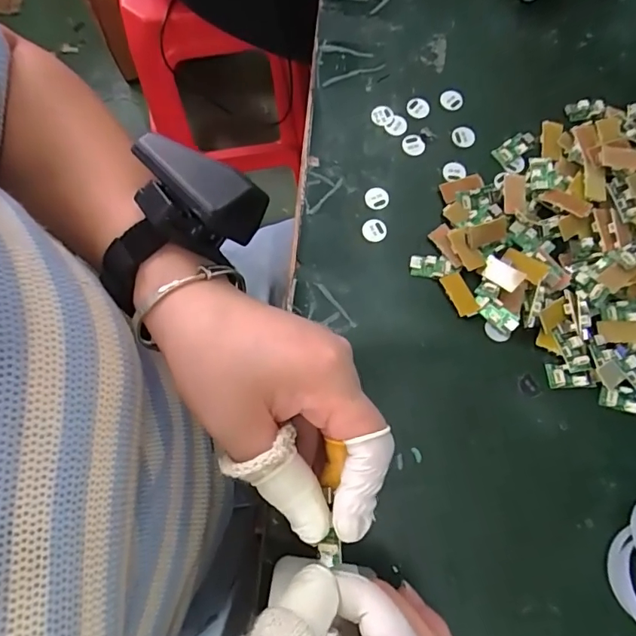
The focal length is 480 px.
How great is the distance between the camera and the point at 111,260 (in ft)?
0.755

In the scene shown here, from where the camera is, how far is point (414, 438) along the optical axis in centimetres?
30.3

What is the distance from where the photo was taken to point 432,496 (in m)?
0.295

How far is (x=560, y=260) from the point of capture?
335 millimetres

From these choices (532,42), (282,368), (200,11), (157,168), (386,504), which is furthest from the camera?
(200,11)

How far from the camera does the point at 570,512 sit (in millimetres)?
296

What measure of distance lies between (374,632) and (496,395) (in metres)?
0.165

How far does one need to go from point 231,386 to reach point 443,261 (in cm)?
19.0

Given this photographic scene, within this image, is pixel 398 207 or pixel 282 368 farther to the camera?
pixel 398 207

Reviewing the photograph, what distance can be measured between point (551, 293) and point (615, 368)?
0.061 metres

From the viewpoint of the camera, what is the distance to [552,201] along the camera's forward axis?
343 mm

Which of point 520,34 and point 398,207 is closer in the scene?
point 398,207

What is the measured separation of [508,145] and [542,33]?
12.5 cm

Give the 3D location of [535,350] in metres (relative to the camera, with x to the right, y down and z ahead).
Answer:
(0.141, 0.021, 0.312)

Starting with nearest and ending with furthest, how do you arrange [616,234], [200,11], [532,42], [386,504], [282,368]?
[282,368], [386,504], [616,234], [532,42], [200,11]

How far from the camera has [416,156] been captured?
1.183 ft

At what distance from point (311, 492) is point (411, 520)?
110 mm

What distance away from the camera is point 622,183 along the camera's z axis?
0.335 meters

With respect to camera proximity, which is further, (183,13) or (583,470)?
(183,13)

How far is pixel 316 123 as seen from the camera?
0.358m

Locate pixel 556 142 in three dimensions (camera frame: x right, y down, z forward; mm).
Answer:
(179, -132, 363)

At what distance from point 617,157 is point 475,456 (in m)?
0.232

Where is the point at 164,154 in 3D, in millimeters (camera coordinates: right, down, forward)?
(-74, -79, 232)
